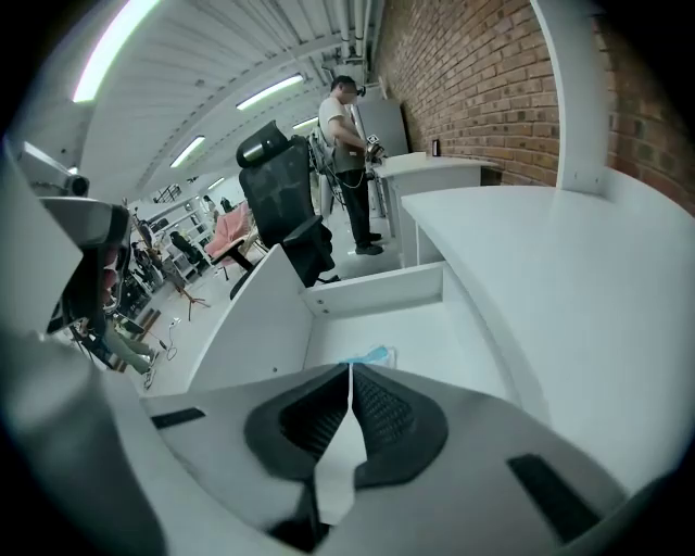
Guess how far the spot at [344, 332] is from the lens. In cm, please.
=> 32.5 cm
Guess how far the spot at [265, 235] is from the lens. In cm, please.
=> 99.0 cm
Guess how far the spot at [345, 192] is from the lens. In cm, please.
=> 125.5 cm
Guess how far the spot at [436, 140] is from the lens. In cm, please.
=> 106.3 cm
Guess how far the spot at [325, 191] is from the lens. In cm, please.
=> 120.8 cm
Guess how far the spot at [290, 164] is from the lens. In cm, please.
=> 73.1 cm
